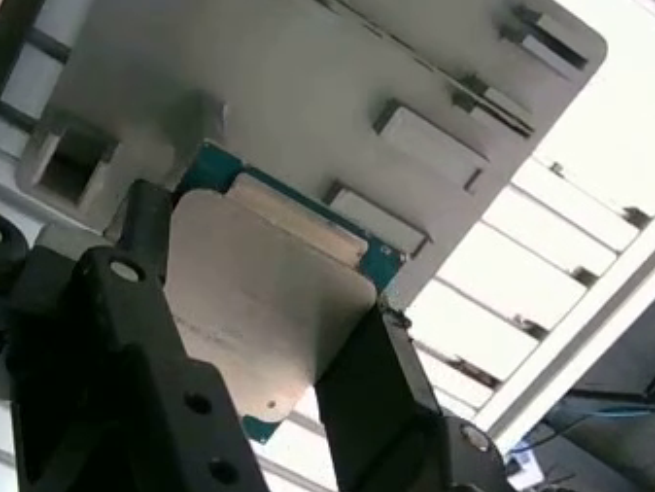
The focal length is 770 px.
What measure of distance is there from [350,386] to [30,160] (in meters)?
0.28

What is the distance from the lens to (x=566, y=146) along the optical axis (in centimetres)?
41.7

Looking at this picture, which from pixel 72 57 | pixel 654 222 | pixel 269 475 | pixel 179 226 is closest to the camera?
pixel 179 226

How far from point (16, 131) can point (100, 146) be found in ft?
0.15

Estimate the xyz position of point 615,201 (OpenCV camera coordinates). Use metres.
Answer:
(0.149, -0.022, 0.434)

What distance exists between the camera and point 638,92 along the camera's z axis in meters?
0.41

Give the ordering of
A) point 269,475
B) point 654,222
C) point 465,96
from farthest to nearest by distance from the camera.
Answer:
1. point 269,475
2. point 654,222
3. point 465,96

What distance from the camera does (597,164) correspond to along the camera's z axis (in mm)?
423

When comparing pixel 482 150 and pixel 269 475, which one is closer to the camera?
pixel 482 150

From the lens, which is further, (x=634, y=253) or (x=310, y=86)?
(x=634, y=253)

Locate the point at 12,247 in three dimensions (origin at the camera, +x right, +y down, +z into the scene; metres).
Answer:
(-0.043, 0.000, 0.101)

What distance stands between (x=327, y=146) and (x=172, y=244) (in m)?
0.26

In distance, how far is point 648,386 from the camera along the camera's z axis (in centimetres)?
139.3

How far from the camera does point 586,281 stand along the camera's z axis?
0.45 m

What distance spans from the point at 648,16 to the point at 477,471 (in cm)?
34.1

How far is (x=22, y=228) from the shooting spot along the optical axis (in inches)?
15.41

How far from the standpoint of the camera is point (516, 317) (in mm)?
457

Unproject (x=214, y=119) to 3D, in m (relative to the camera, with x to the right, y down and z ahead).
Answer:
(-0.052, -0.057, 0.352)

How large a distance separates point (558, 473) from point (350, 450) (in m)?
1.54

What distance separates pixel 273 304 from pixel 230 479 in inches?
2.71

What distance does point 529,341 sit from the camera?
0.46 m

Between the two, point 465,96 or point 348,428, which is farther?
point 465,96

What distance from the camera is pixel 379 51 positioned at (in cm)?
37.8
